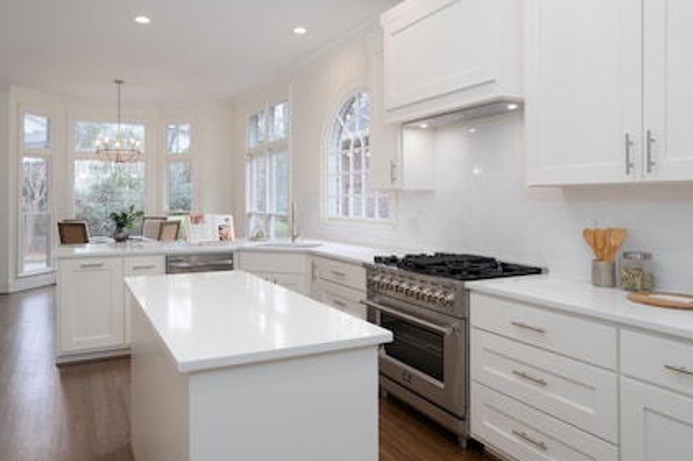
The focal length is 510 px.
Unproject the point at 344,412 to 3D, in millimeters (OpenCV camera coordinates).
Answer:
(-15, 548, 1603)

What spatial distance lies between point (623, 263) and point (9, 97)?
23.9 feet

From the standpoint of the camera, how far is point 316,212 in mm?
5458

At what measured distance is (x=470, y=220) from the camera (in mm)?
3530

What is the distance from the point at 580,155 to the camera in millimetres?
2430

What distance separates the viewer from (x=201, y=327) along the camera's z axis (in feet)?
5.43

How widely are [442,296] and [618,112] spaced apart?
1.23 m

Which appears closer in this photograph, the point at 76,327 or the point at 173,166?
the point at 76,327

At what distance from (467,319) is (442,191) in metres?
1.23

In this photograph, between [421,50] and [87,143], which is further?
[87,143]

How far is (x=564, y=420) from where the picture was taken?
7.59ft

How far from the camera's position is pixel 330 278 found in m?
4.08

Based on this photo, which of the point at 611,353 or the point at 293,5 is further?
the point at 293,5

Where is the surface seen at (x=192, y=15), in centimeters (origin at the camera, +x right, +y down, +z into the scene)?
(-132, -185, 412)

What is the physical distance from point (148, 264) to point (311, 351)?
9.96 ft

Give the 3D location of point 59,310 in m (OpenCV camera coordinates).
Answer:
(-2.25, 0.63, 3.85)

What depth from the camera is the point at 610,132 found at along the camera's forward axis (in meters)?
2.30

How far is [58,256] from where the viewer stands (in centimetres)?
378

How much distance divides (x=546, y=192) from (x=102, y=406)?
3017mm

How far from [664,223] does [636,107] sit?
604 mm

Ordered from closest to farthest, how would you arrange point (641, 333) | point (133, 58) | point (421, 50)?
point (641, 333), point (421, 50), point (133, 58)

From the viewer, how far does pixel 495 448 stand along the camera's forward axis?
2672 millimetres

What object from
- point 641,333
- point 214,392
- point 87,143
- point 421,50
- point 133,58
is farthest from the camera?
point 87,143
